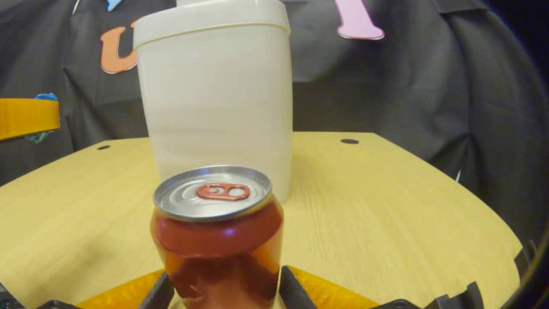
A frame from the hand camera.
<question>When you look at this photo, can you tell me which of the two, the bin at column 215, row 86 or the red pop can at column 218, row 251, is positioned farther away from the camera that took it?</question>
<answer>The bin</answer>
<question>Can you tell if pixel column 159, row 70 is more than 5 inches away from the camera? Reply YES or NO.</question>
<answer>YES</answer>
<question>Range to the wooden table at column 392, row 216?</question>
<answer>9.4 inches</answer>
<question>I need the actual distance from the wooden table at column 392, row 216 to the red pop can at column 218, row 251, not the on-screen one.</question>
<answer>9.5 inches</answer>
